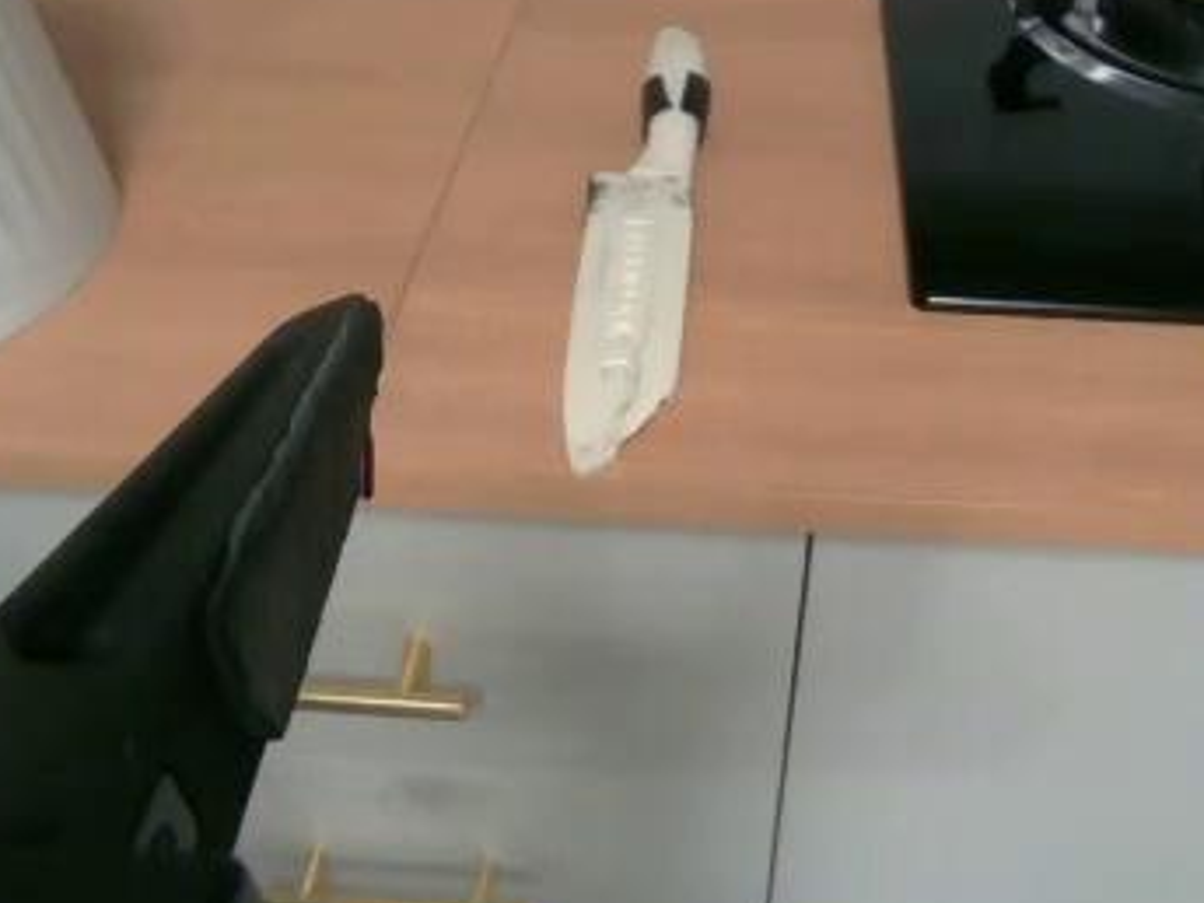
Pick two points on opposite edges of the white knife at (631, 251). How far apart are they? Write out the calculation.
Actual size ≈ 3.9 cm
Edges: (581, 246), (692, 258)
Size in the image = √((692 − 581)² + (258 − 246)²) = 112 px
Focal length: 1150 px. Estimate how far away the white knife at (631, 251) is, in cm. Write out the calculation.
Depth = focal length × actual size / size in the image = 1150 × 3.9 / 112 = 40.0 cm
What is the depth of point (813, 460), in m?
0.36
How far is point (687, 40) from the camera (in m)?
0.48
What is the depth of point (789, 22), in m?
0.52
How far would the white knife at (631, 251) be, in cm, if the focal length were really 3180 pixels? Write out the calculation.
Depth = focal length × actual size / size in the image = 3180 × 3.9 / 112 = 110.7 cm
